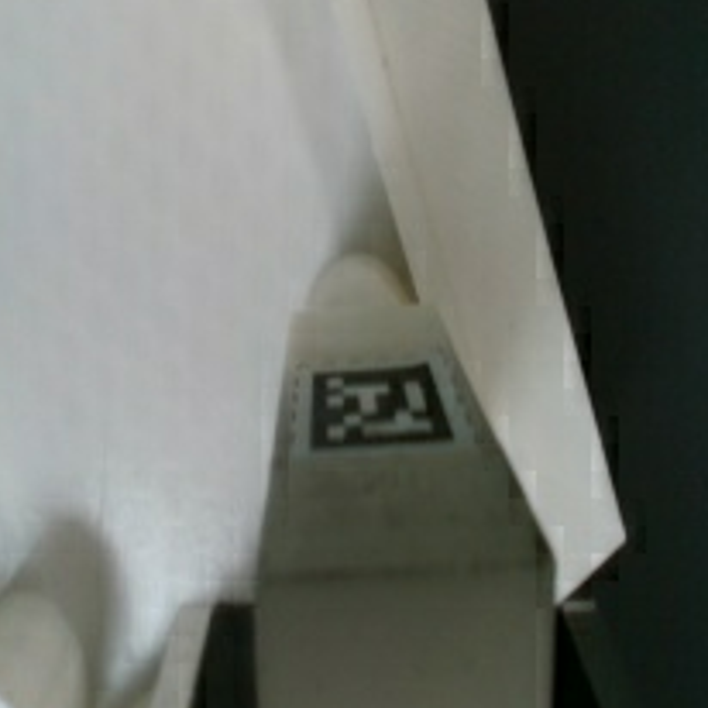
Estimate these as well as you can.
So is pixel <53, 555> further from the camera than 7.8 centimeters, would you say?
yes
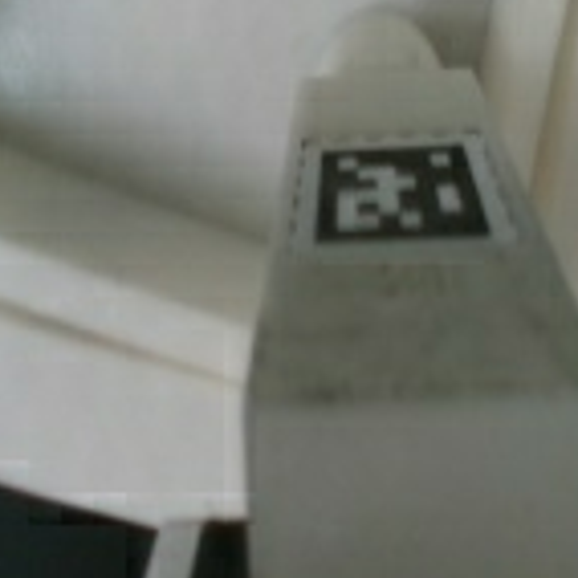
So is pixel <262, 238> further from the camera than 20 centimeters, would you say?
no
